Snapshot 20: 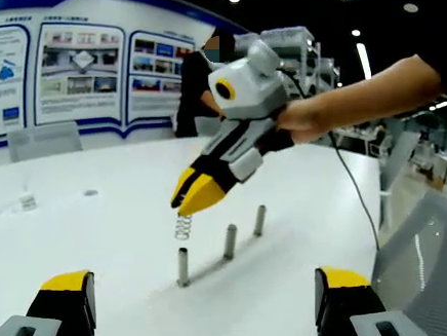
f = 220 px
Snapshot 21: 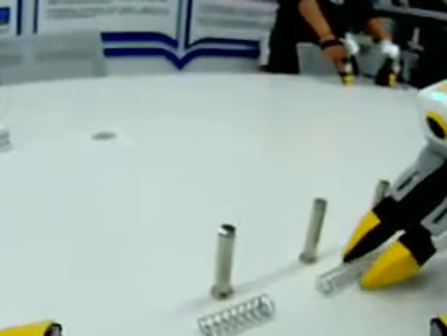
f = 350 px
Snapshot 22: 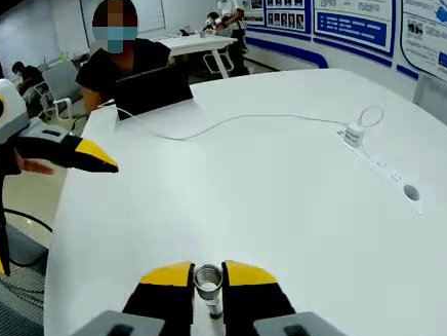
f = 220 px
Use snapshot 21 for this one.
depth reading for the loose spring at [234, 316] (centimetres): 21.9
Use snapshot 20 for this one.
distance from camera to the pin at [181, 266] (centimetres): 23.9
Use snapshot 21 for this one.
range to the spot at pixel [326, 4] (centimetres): 138.8
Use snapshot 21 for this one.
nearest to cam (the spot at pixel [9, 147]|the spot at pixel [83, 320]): spot at pixel [83, 320]
